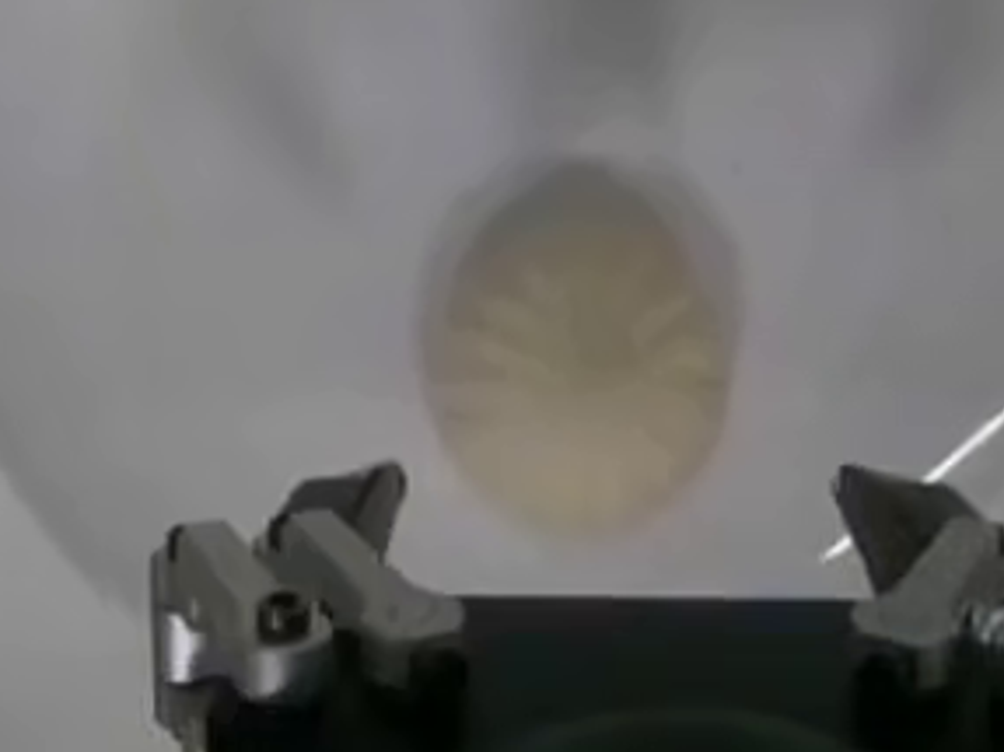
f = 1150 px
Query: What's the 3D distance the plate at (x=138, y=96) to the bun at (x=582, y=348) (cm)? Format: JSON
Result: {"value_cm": 13.2}
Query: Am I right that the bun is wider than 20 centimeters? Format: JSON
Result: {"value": false}
